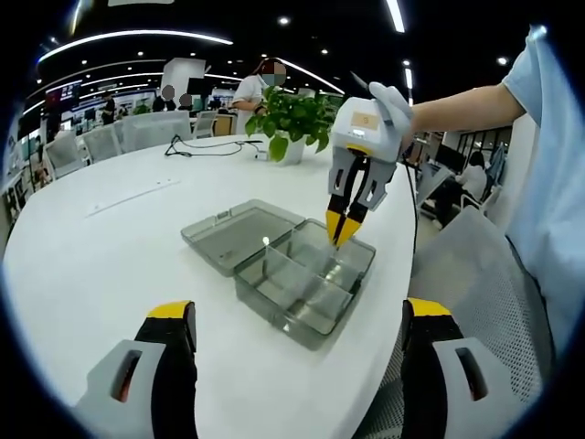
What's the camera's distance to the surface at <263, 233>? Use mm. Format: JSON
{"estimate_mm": 282}
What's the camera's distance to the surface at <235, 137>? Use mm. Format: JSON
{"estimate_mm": 1110}
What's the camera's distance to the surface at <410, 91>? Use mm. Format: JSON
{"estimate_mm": 3611}
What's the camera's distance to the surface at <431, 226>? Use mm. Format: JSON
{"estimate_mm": 2306}
